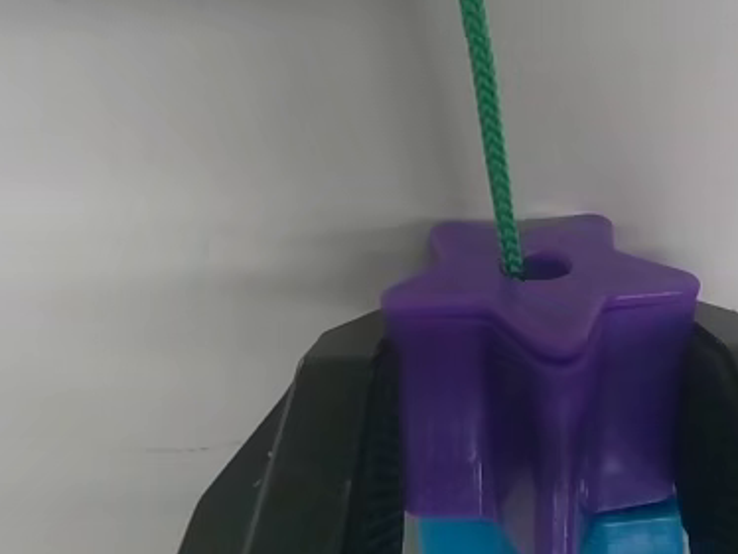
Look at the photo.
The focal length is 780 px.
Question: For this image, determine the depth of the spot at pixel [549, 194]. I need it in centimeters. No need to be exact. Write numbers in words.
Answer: Nine centimetres

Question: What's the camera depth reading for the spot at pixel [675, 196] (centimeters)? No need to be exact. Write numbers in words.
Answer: Nine centimetres

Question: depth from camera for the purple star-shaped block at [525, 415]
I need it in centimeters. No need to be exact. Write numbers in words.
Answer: Eight centimetres

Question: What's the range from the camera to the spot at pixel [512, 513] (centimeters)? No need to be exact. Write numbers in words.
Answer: Nine centimetres

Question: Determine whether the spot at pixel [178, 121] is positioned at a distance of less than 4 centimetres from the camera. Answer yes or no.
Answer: No

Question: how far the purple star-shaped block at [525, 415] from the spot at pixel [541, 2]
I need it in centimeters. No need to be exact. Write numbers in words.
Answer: Four centimetres

